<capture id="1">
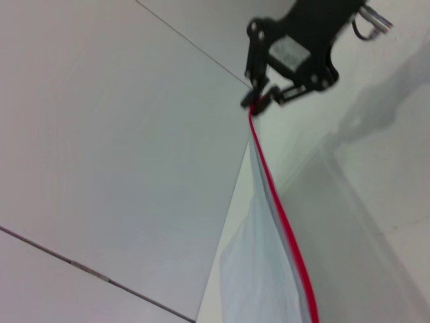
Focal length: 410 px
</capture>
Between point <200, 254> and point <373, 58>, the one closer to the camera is point <373, 58>.
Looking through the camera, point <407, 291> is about twenty-seven centimetres away.
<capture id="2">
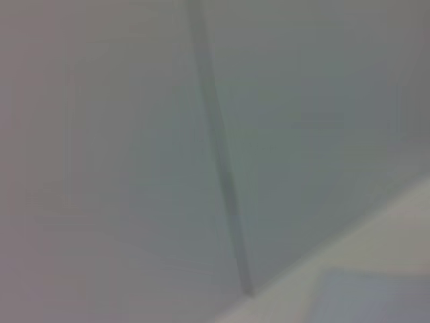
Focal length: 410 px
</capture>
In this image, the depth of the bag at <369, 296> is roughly forty-four centimetres.
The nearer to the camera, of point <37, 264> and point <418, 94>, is point <37, 264>.
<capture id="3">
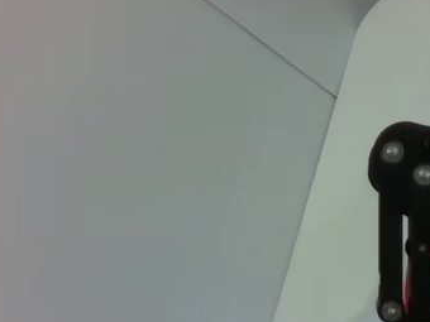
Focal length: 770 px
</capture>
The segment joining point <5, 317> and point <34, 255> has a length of four centimetres.
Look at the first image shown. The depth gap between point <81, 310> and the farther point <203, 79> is twenty-one centimetres.
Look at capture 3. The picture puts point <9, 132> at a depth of fifty-one centimetres.
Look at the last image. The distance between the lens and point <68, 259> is forty-nine centimetres.
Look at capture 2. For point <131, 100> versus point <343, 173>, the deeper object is point <343, 173>.
